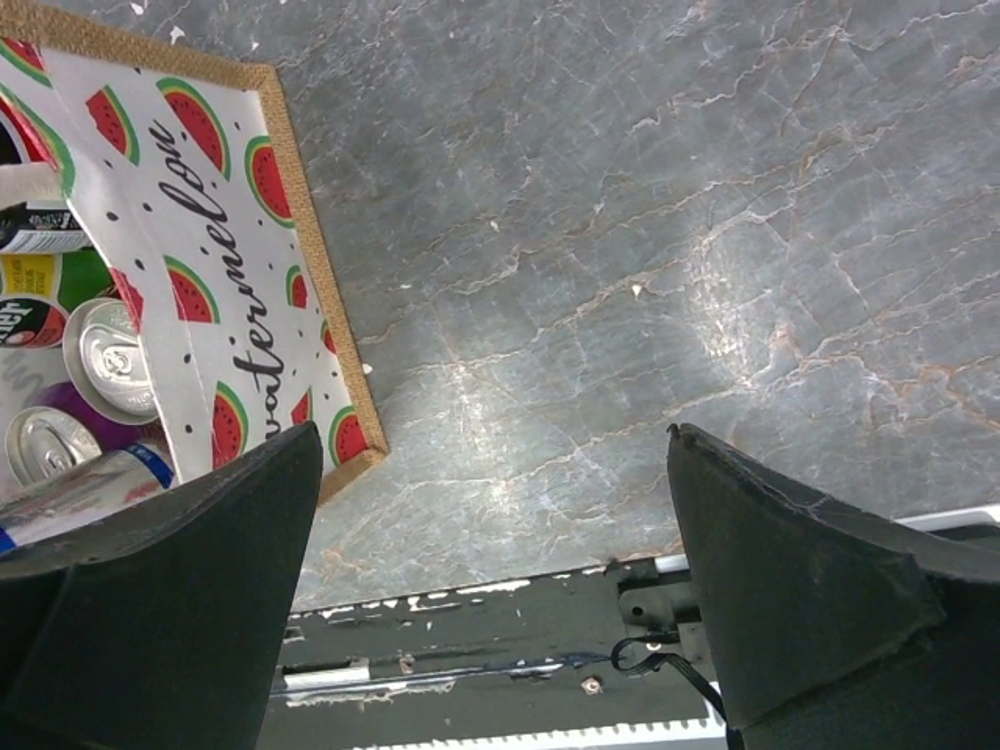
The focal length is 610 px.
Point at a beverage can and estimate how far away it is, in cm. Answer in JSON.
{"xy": [102, 347], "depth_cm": 24.5}
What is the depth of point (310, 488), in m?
0.140
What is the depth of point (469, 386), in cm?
34.2
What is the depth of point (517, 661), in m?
0.386
